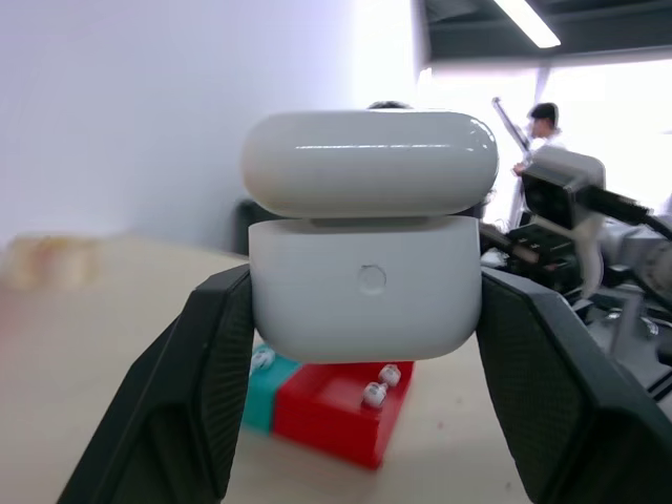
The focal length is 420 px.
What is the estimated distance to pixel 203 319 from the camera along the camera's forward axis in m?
0.071

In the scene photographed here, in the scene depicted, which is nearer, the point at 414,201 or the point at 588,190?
the point at 414,201

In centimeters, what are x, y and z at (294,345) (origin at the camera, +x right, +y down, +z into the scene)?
(-0.8, 1.9, 8.7)

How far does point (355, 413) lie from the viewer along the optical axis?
26.7 centimetres

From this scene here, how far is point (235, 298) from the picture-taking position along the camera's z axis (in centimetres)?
8.1

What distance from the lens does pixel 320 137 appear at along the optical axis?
0.077 m

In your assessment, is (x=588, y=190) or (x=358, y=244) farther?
(x=588, y=190)

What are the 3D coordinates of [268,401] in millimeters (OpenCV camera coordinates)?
(-46, 104, 291)

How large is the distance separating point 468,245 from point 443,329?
0.019 metres

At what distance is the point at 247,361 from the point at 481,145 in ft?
0.210

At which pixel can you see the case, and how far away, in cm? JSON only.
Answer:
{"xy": [368, 240], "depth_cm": 8.6}

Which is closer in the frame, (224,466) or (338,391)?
(224,466)

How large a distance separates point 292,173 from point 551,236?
0.249m

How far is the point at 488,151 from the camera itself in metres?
0.080

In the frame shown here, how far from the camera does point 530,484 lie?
72 millimetres

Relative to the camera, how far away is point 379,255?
0.282 feet

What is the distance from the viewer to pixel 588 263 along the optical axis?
27.6 cm
